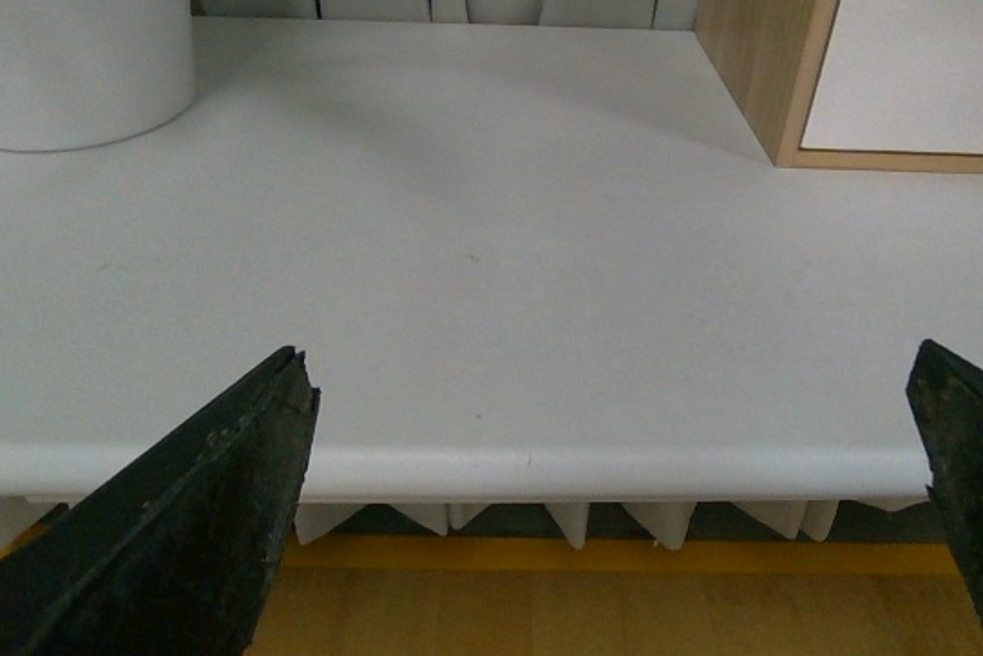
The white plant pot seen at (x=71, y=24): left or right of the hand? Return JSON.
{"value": "left"}
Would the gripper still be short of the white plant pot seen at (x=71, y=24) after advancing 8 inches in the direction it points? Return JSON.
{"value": true}
